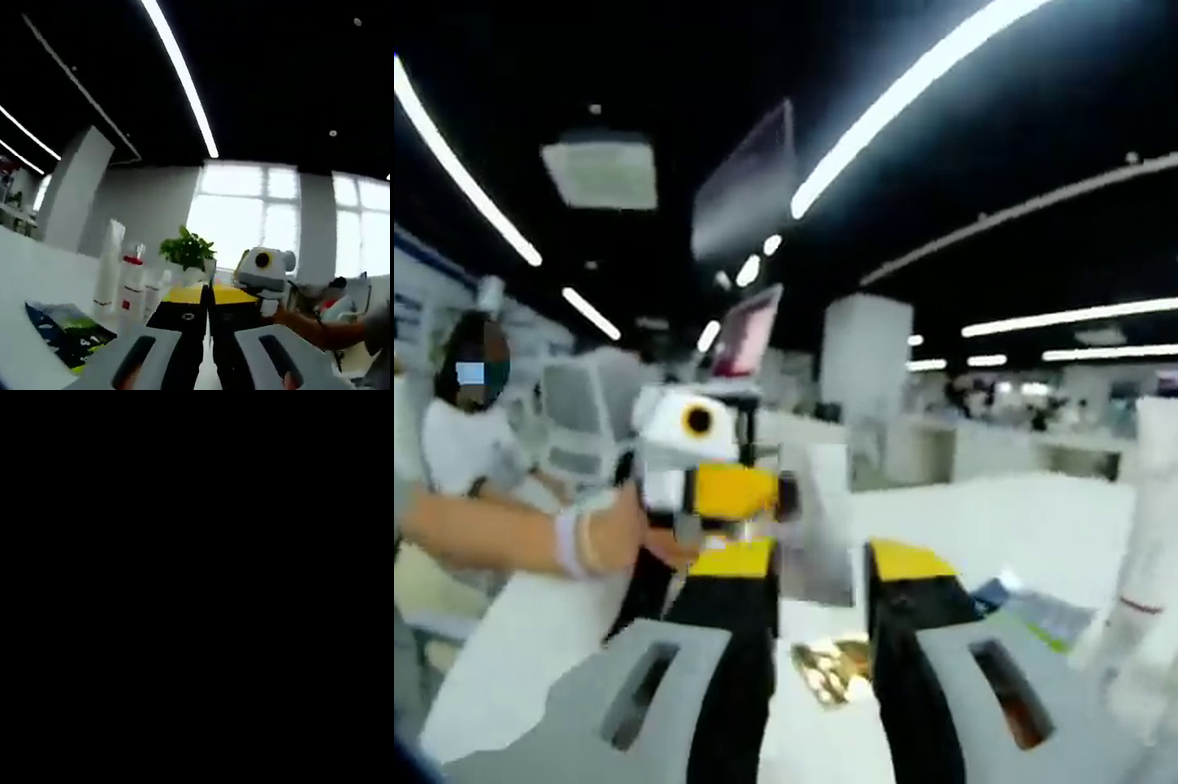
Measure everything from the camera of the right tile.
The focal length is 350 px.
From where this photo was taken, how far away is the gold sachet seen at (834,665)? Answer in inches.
6.9 inches
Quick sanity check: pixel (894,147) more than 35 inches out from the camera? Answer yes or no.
yes
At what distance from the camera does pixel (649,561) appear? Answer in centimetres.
23.1 centimetres
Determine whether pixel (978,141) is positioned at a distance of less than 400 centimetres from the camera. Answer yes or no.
yes
